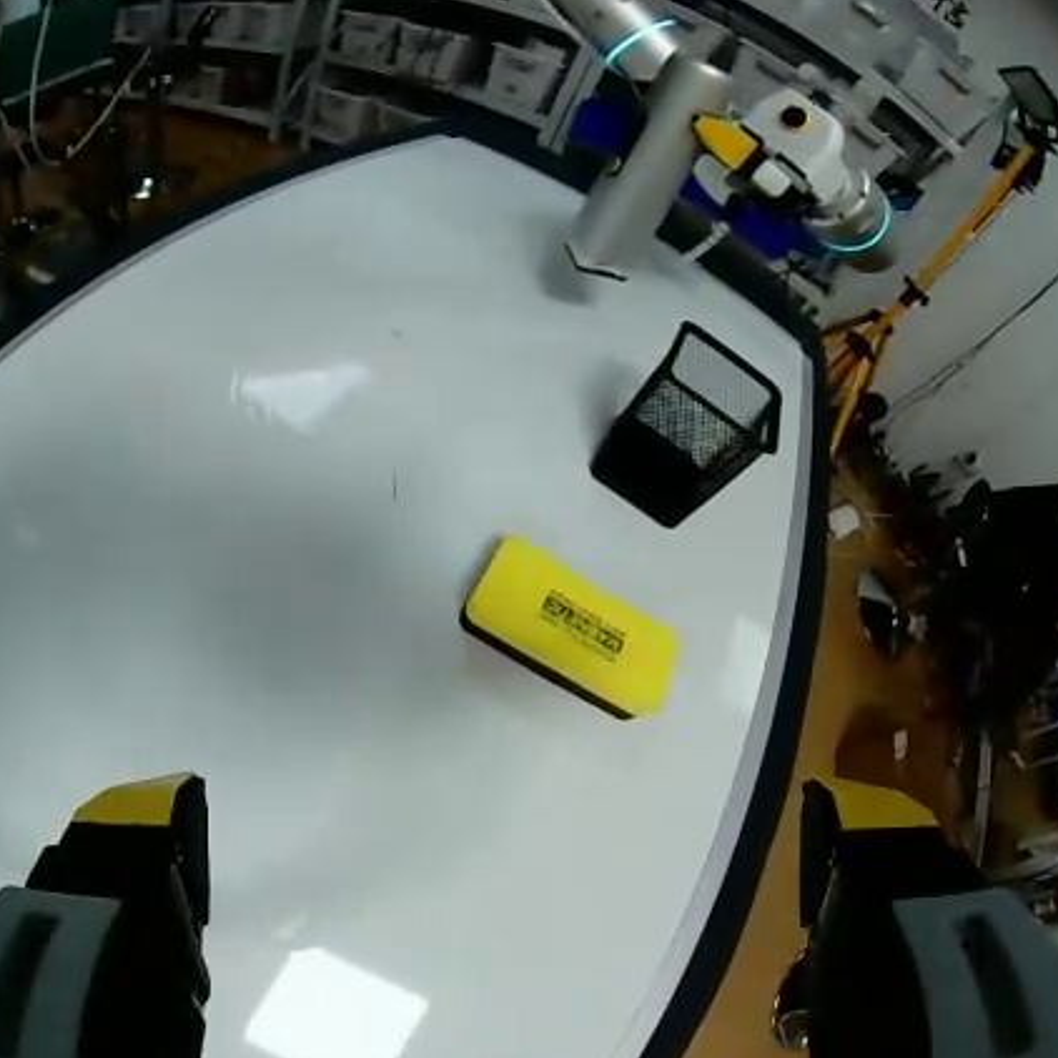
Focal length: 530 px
1. I'm curious how long the yellow eraser seen at x=537, y=610 is. (Unit: inches) Round it. Leave out the unit.
5
